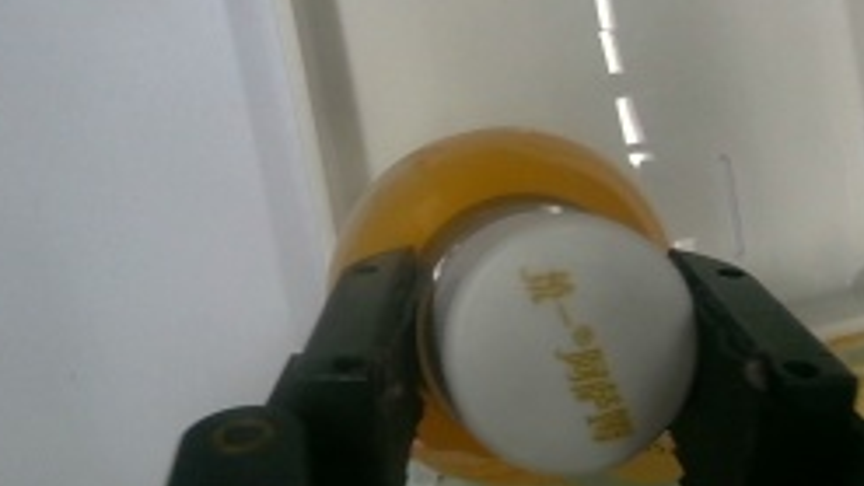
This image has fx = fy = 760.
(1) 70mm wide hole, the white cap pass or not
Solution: Yes
